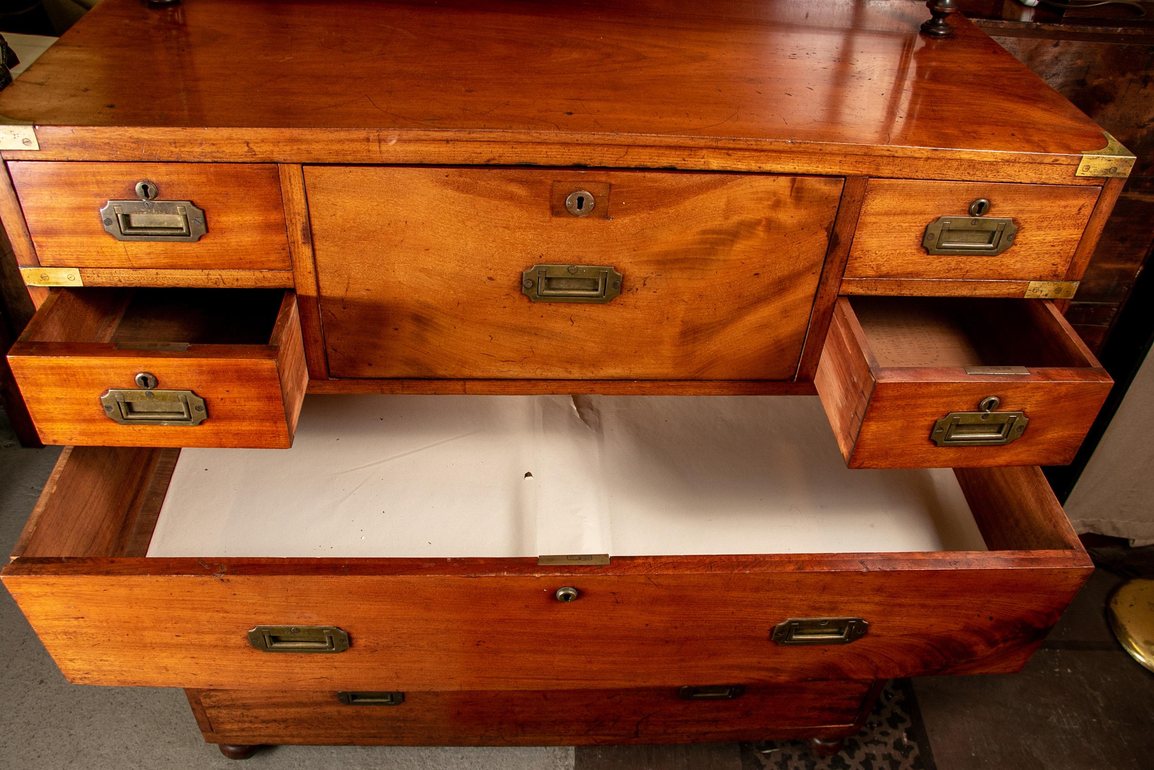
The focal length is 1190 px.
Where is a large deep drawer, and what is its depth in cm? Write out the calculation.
Pixel: (530, 714)
Opposite edges: (198, 718), (862, 709)
Apparent size = √((862 − 198)² + (718 − 709)²) = 664 px
Actual size ≈ 78.8 cm
Distance from the camera = focal length × actual size / apparent size = 1190 × 78.8 / 664 = 141.2 cm
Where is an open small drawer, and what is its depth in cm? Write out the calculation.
Pixel: (163, 367)
Opposite edges: (13, 367), (303, 367)
Apparent size = 303 − 13 = 290 px
Actual size ≈ 29.2 cm
Distance from the camera = focal length × actual size / apparent size = 1190 × 29.2 / 290 = 119.8 cm
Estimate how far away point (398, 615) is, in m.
1.18
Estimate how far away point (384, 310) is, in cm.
125.7
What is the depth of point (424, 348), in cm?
128.9
